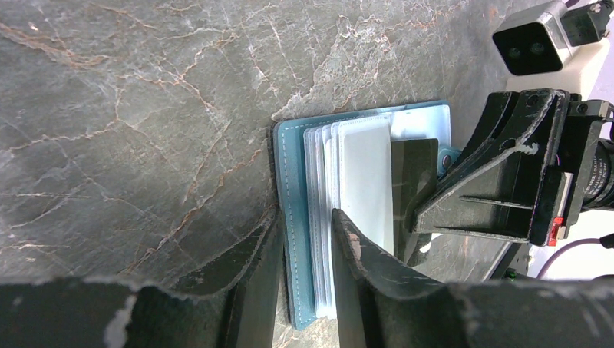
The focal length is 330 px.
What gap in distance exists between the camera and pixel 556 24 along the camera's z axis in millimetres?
213

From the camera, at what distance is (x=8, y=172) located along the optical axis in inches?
3.47

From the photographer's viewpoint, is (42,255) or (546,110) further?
(546,110)

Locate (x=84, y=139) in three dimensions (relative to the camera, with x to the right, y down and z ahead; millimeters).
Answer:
(-67, -10, 99)

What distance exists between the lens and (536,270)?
0.46 m

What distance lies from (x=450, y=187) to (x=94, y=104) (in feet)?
0.64

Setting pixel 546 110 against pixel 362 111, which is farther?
pixel 546 110

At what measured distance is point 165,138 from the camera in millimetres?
115

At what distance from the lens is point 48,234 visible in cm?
9.6

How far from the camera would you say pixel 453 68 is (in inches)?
10.05

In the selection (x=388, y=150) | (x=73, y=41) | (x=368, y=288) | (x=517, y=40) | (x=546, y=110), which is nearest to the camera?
(x=368, y=288)

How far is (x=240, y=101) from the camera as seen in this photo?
0.436ft

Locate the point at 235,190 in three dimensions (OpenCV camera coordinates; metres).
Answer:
(-0.029, 0.007, 0.136)

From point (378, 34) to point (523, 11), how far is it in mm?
131

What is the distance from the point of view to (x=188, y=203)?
4.86 inches

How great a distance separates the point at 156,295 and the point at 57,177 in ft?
0.27

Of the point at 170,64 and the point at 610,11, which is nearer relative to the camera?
the point at 170,64

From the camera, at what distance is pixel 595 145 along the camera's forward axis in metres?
0.21

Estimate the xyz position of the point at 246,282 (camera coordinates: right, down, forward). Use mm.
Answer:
(-13, 24, 73)

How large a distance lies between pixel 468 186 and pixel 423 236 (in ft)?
0.14

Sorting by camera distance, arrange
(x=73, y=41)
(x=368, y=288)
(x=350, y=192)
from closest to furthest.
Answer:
1. (x=368, y=288)
2. (x=73, y=41)
3. (x=350, y=192)

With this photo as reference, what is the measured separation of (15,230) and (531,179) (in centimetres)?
26.0

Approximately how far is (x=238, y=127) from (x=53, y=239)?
7.1 cm
